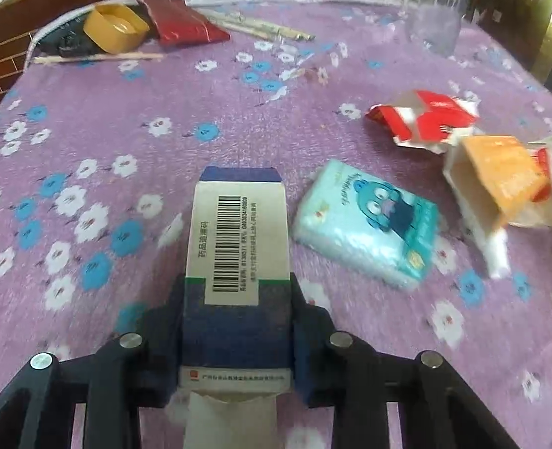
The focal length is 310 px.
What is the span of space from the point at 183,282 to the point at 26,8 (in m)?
0.829

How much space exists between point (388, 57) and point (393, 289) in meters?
0.303

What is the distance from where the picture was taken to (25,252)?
138 millimetres

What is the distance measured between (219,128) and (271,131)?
0.038m

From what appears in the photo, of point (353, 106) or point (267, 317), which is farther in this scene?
point (353, 106)

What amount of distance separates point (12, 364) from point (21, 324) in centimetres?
2.4

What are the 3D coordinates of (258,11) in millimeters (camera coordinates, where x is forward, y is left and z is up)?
(382, 17, 323)

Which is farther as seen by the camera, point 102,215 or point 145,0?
point 145,0

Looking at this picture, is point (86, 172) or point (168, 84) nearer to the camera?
point (86, 172)

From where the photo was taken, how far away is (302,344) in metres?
0.083

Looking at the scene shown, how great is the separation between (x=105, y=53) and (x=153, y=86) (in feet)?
0.339

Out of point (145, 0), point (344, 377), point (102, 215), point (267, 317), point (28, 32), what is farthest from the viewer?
point (28, 32)

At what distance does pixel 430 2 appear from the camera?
32.0cm

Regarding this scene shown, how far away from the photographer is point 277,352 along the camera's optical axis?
8.8 centimetres

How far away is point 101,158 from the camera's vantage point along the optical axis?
7.30 inches

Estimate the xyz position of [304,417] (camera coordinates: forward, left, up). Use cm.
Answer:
(11.4, -1.5, -8.5)

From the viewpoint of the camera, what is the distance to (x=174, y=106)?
223 mm

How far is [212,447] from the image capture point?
8.5cm

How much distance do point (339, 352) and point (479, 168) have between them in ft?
0.392

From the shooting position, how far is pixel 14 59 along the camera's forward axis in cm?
49.7

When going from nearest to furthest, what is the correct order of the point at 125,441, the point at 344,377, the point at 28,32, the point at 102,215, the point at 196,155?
the point at 125,441 < the point at 344,377 < the point at 102,215 < the point at 196,155 < the point at 28,32

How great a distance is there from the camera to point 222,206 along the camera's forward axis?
0.108 metres

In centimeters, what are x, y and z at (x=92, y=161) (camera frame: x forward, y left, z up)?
(18.3, 12.8, 4.3)
